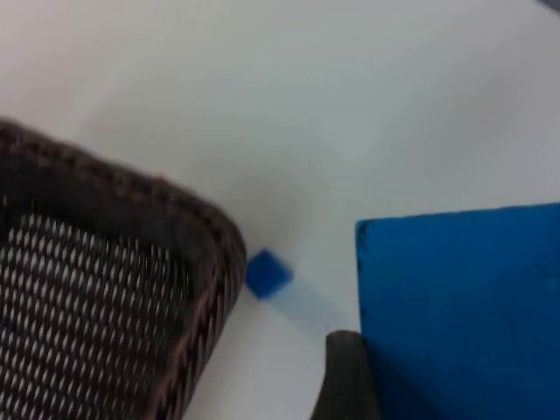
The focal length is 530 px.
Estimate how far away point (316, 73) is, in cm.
46.3
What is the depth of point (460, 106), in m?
0.437
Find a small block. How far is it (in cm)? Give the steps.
Pixel: (266, 273)
Endpoints: (252, 257), (278, 290)
Size in pixels = √((278 - 252)² + (290 - 257)²) = 42 px
Actual size ≈ 3.3 cm
Distance = focal length · actual size / size in pixels = 530 · 3.3 / 42 = 41.6 cm
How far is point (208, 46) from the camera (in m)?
0.484
